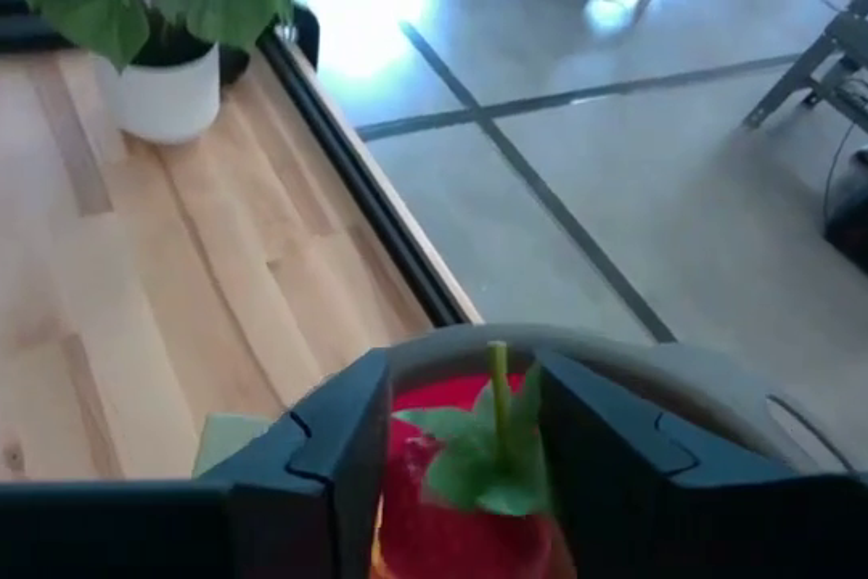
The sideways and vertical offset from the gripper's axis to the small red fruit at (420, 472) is 1.1 cm to the left and 1.1 cm down.
